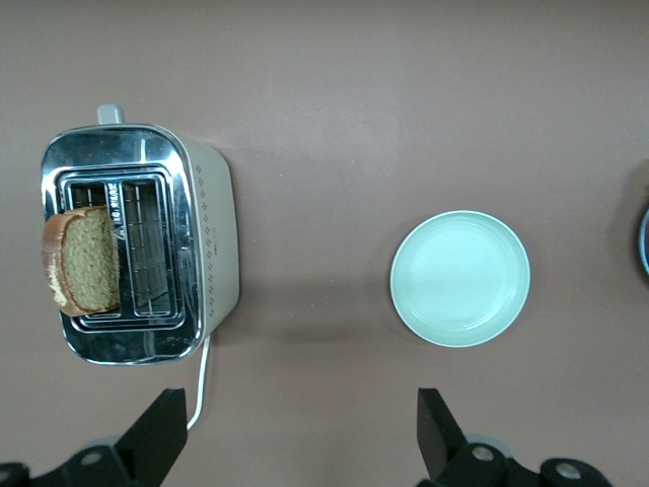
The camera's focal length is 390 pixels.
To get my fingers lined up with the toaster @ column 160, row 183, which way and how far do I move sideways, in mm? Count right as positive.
-156
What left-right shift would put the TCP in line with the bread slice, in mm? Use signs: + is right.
-227
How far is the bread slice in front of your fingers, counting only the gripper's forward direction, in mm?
212
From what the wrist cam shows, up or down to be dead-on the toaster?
up
